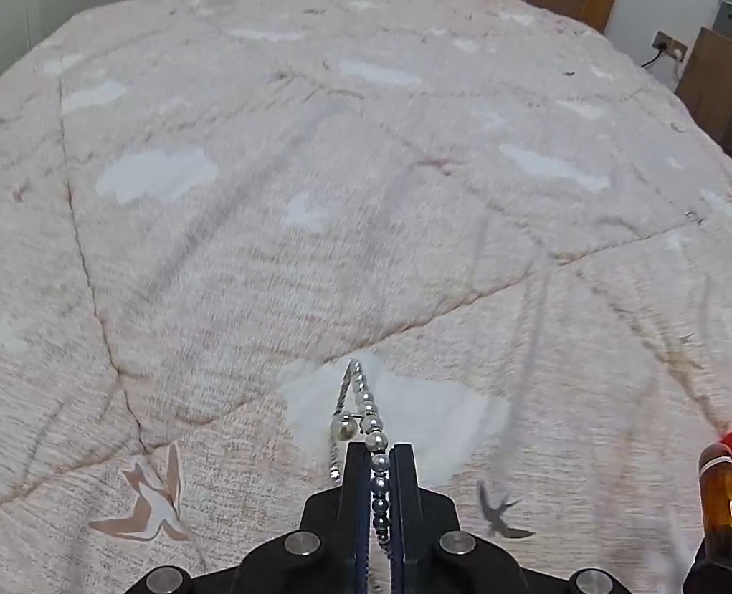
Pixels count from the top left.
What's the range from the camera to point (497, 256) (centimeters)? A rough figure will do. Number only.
29
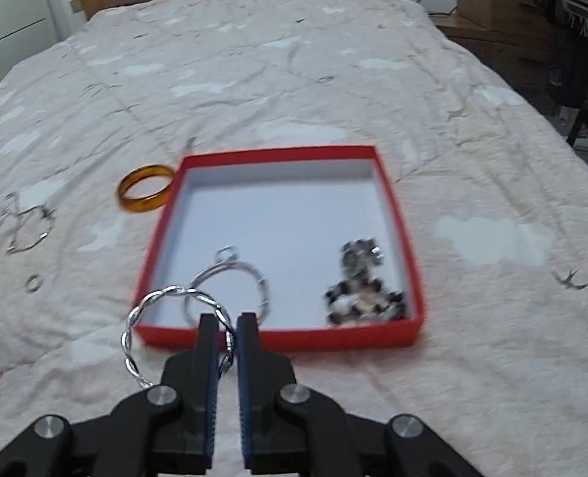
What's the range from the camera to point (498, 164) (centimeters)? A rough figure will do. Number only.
37
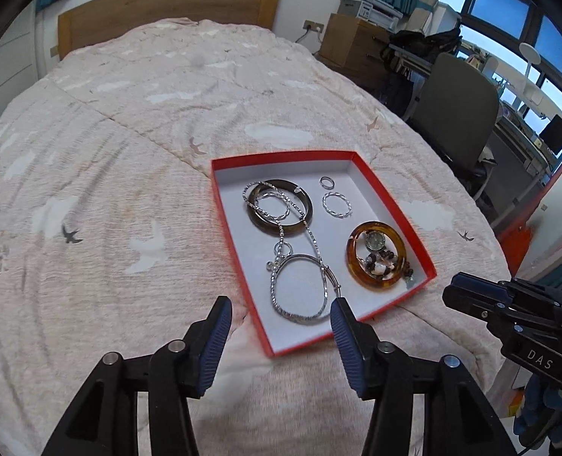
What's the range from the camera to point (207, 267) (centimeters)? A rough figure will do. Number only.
21
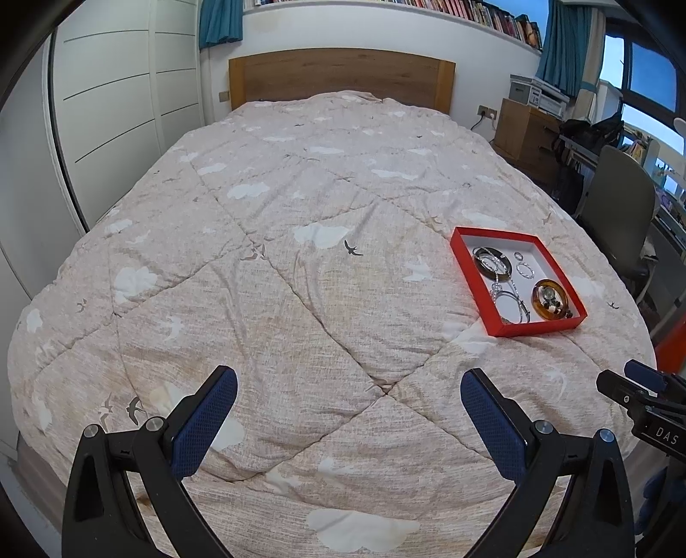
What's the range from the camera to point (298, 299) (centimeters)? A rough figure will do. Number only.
34
